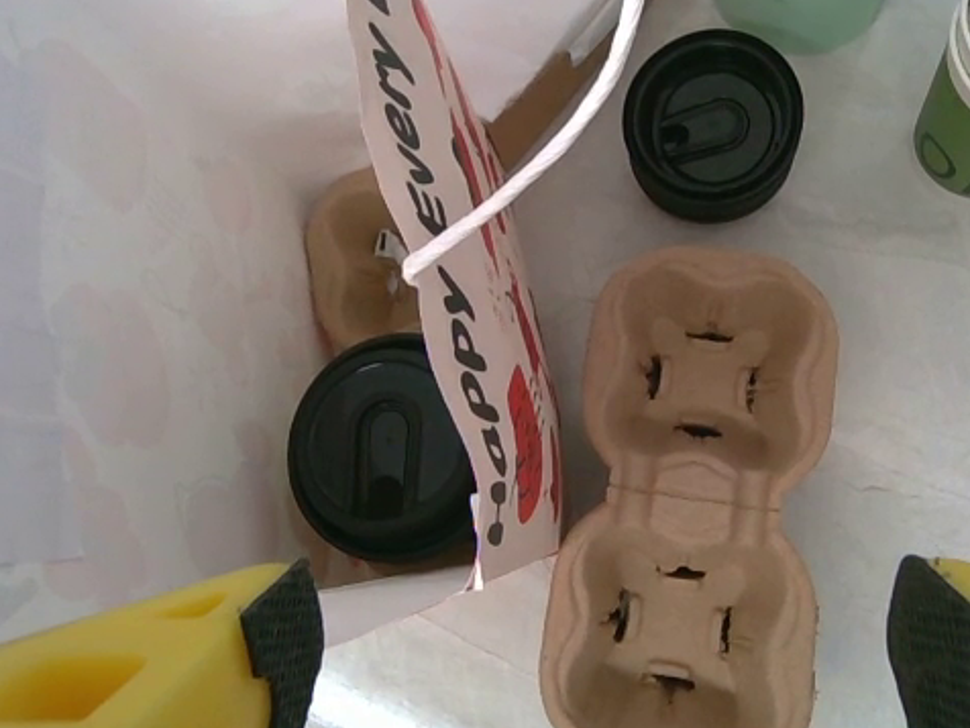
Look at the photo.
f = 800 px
Operator: Relative to the hand, does the takeout coffee near (380, 451) fall on the left or right?
Robot: left
Operator: Relative to the hand, does the empty cardboard cup carrier near (702, 502) fall on the left or right?
Robot: right
Operator: How much more must the gripper move forward for its fingers to be level with the takeout coffee near (380, 451)? Measure in meters.
Robot: 0.185 m
